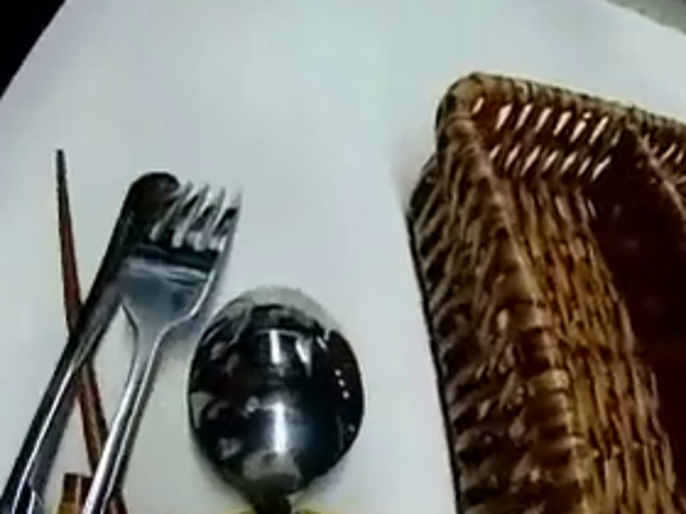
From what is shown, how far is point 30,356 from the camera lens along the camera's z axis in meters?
0.127

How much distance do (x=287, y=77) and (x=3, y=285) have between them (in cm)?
15.4

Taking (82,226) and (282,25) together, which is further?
(282,25)

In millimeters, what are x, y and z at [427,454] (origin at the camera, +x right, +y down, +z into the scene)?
(25, 54, 135)

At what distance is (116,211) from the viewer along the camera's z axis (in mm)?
164

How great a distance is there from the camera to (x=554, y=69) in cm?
29.3

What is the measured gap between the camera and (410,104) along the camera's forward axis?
0.232m

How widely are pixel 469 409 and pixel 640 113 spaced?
0.457 feet

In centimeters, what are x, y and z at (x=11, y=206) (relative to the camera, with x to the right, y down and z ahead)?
(-11.9, -2.0, 15.7)

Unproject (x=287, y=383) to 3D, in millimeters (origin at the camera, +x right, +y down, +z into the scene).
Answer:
(-13, 31, 122)

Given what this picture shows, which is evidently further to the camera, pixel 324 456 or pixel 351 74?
pixel 351 74

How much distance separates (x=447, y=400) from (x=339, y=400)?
35mm

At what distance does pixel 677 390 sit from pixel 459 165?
0.349 feet

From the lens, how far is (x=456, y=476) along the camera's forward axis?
131 mm

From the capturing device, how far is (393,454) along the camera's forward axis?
0.133 meters

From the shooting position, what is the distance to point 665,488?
0.131m

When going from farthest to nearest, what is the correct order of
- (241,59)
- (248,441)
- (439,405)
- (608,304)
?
(241,59) > (608,304) > (439,405) > (248,441)

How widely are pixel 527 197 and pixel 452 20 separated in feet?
0.544

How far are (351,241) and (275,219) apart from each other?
27mm

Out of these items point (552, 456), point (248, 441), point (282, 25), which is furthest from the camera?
point (282, 25)

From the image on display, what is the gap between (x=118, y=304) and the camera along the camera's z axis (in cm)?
14.2

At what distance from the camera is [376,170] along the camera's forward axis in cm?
19.9

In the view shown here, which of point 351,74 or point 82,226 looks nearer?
point 82,226
